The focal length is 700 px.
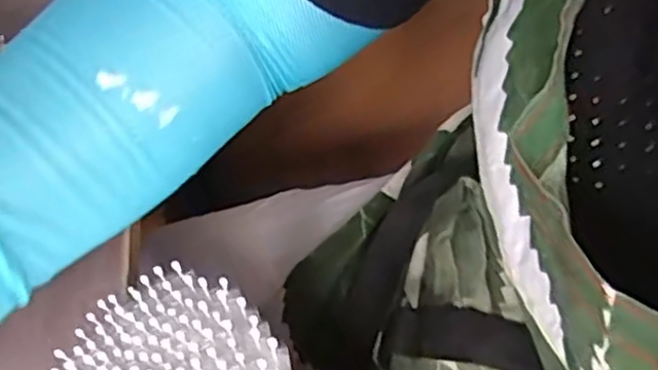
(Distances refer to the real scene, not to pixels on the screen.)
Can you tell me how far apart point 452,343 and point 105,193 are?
178 millimetres

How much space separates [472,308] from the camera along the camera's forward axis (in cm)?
34.4

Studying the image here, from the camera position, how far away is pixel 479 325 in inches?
13.27

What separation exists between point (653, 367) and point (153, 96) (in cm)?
16.0

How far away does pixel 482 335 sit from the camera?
13.13 inches

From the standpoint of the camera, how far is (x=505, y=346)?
1.078 ft

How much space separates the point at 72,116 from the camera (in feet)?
0.724

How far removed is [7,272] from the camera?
0.217m

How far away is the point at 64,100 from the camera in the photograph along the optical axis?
22.0cm

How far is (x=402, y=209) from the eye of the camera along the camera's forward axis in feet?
1.420

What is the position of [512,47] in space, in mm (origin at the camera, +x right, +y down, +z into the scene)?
(58, -46, 241)

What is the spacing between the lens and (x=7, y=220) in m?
0.212

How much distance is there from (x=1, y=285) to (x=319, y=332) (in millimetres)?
264

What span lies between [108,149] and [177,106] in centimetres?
3.0

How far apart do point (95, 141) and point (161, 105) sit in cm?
2.7

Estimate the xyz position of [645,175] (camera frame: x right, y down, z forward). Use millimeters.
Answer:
(92, -4, 231)

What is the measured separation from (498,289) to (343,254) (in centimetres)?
12.6

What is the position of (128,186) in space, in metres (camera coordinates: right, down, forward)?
(-0.072, 0.001, 0.242)
